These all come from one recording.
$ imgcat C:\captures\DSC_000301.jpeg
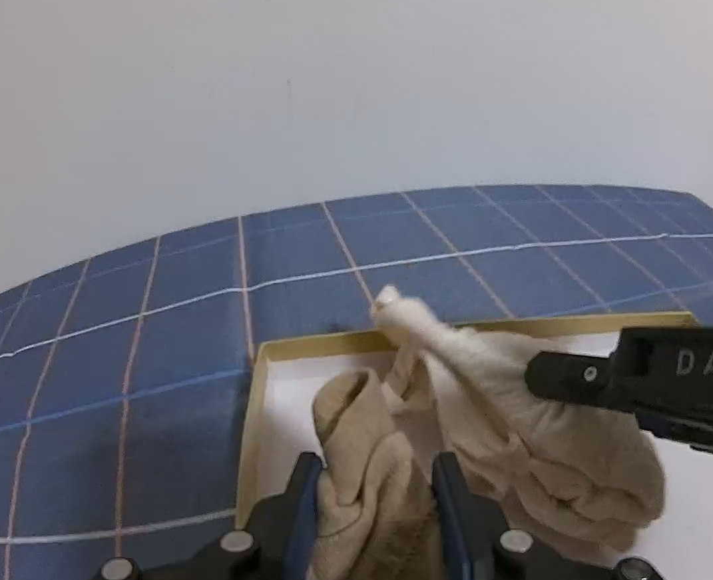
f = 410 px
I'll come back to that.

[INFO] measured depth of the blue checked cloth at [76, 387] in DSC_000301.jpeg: 22.3 cm
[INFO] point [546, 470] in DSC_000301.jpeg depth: 13.6 cm
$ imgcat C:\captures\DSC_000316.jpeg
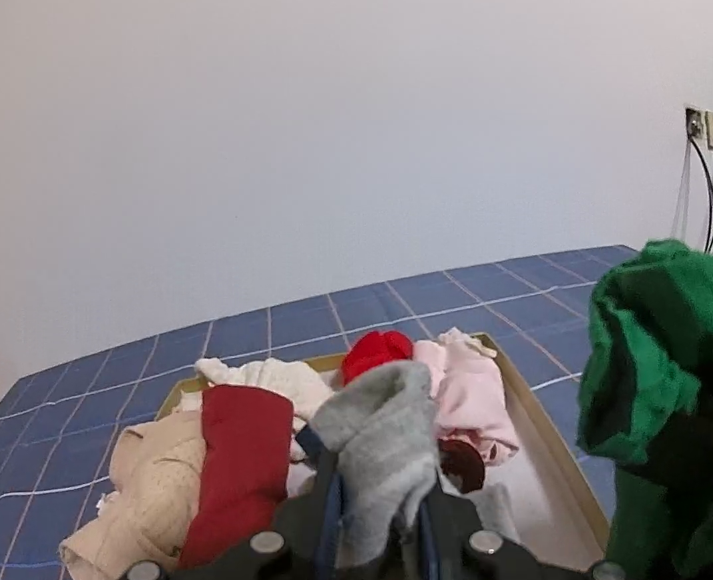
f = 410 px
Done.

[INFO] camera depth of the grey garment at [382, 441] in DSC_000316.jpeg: 10.3 cm
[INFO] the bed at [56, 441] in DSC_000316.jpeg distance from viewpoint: 34.9 cm
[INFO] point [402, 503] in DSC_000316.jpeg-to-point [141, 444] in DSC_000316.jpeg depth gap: 11.9 cm
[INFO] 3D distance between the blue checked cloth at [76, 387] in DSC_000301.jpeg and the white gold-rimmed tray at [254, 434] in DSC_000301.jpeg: 14.3 cm
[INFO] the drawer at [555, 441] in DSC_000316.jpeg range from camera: 23.4 cm
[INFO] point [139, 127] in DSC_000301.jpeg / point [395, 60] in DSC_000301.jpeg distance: 29.5 cm
